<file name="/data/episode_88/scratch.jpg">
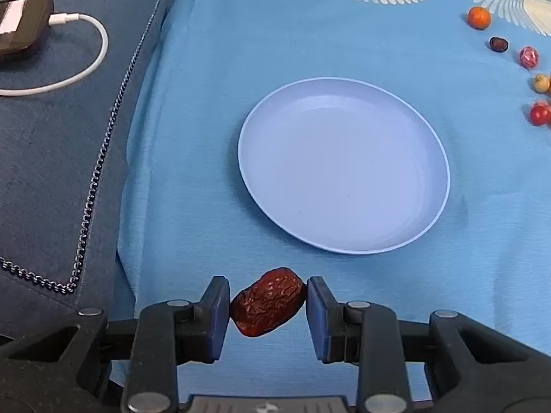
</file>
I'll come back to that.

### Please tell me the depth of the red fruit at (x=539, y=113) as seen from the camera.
roughly 431 millimeters

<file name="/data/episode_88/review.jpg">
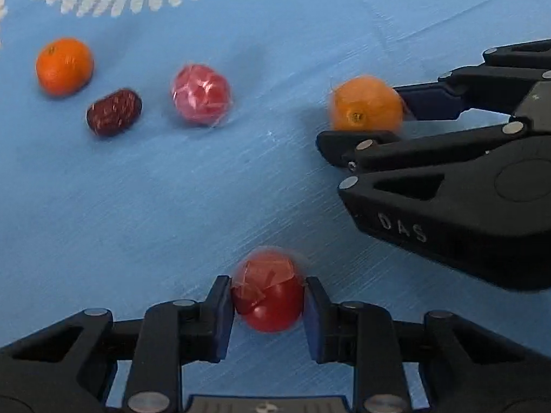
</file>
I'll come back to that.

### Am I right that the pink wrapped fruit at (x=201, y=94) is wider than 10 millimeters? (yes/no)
yes

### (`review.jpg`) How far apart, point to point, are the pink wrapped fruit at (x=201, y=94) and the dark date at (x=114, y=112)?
roughly 51 millimeters

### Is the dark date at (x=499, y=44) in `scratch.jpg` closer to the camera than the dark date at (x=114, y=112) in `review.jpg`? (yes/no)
no

